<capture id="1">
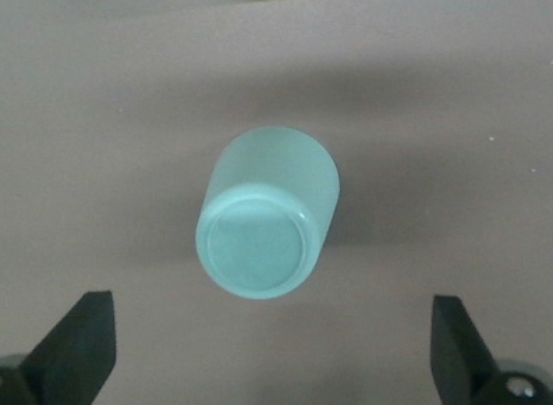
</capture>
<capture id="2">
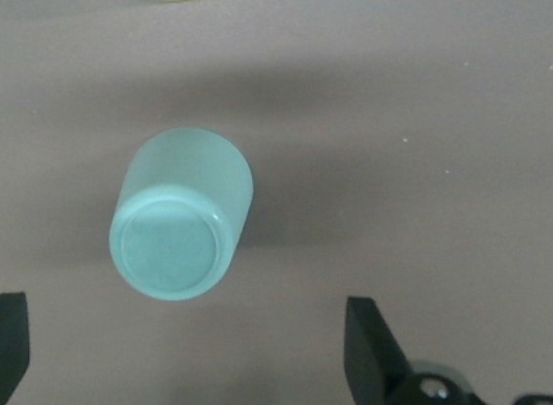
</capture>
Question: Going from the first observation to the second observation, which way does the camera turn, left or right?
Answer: right

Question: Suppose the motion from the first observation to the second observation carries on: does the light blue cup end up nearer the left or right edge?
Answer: left

